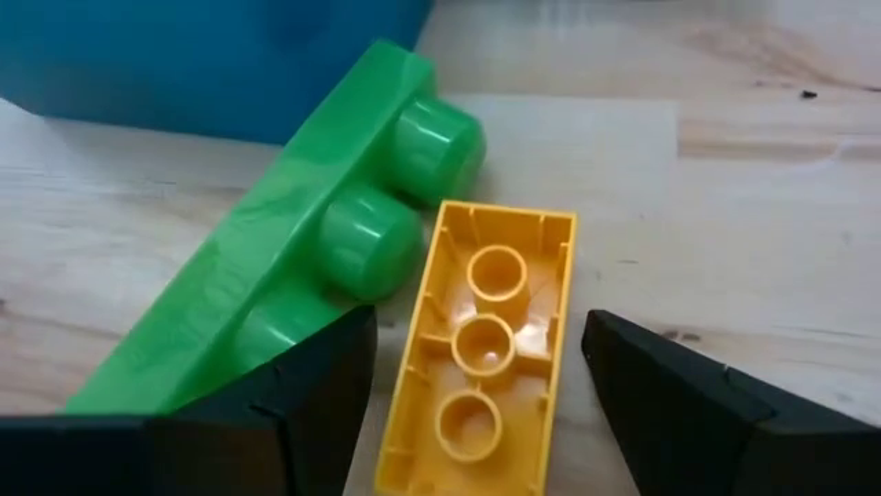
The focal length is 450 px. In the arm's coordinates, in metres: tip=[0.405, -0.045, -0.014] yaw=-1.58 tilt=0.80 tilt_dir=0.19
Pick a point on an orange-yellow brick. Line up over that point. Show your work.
Orange-yellow brick: pixel (475, 346)
Where the gripper would land: (484, 325)
Gap right in the image ≈ -0.002 m
Gap up in the image ≈ -0.007 m
Image right, in the arm's axes = (cos(yaw), sin(yaw)) = (cos(-1.58), sin(-1.58)) = (-0.009, -1.000)
Image up, in the arm's axes = (-sin(yaw), cos(yaw)) = (1.000, -0.009)
Move = gap right × image right + gap up × image up = -0.002 × (-0.009, -1.000) + (-0.007) × (1.000, -0.009) = (-0.007, 0.002) m
Goal = tip + move = (0.405, -0.045) + (-0.007, 0.002) = (0.398, -0.043) m
Distance to move = √((-0.007)² + 0.002²) = 0.007 m
Lined up to begin with (within 0.02 m)? 0.007 < 0.02, so yes
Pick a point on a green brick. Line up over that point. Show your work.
Green brick: pixel (296, 248)
Where the gripper would land: (484, 325)
Gap right in the image ≈ -0.038 m
Gap up in the image ≈ 0.013 m
Image right, in the arm's axes = (cos(yaw), sin(yaw)) = (cos(-1.58), sin(-1.58)) = (-0.009, -1.000)
Image up, in the arm's axes = (-sin(yaw), cos(yaw)) = (1.000, -0.009)
Move = gap right × image right + gap up × image up = -0.038 × (-0.009, -1.000) + 0.013 × (1.000, -0.009) = (0.013, 0.038) m
Goal = tip + move = (0.405, -0.045) + (0.013, 0.038) = (0.418, -0.007) m
Distance to move = √(0.013² + 0.038²) = 0.040 m
Lined up to begin with (within 0.02 m)? 0.040 ≥ 0.02, so no
